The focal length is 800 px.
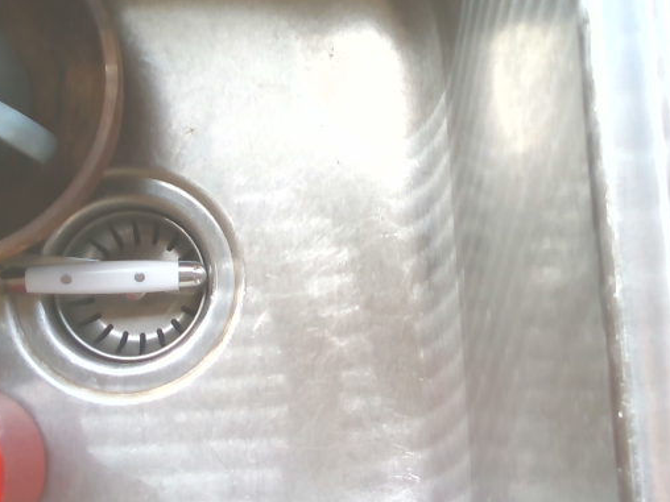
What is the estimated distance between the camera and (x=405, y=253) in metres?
0.389

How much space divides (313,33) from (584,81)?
21.1cm

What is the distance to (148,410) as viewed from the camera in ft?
1.260

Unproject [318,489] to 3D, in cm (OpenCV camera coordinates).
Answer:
(-0.8, 11.3, 38.0)

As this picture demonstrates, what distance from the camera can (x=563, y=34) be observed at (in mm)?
225

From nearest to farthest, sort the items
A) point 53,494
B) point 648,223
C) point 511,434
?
1. point 648,223
2. point 511,434
3. point 53,494

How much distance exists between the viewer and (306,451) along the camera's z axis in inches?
15.02

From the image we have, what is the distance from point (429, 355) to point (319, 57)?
15.6cm

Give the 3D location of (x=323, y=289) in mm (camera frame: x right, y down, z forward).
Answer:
(-5, 19, 389)

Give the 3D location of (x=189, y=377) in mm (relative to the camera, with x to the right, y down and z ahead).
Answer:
(-70, 61, 386)

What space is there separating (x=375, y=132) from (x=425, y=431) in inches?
5.79

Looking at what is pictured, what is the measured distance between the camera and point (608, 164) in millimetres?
204

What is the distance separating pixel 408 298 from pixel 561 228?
156 millimetres

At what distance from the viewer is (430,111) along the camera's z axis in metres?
0.392

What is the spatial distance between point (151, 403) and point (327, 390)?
0.085m

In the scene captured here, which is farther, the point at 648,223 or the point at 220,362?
the point at 220,362

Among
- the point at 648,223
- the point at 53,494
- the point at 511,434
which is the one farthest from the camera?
the point at 53,494

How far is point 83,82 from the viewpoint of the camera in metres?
0.379

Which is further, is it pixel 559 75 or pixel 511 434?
pixel 511 434

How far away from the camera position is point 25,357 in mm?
389

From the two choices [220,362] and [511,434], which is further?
[220,362]

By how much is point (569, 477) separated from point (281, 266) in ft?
0.613

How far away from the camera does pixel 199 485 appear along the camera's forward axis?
0.380 m
